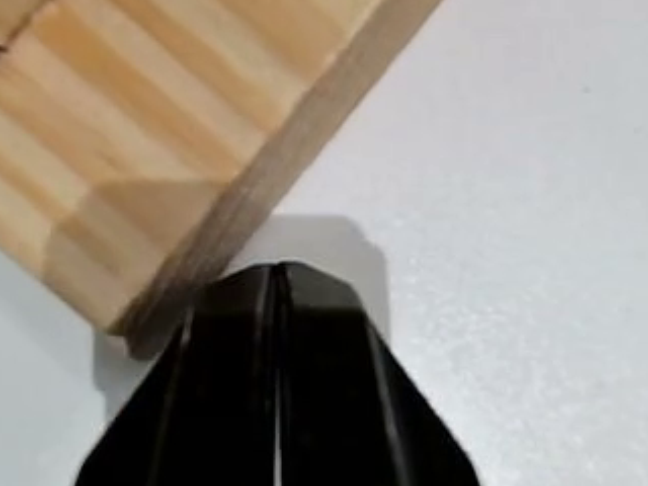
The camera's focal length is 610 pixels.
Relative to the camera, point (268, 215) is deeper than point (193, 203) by 0.021 m.
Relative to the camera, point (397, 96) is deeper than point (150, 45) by 0.022 m.
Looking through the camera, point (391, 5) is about 0.091 m away.
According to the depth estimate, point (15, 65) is 0.087 m from the camera.
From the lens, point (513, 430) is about 0.099 m away.
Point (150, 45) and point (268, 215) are 0.034 m apart.
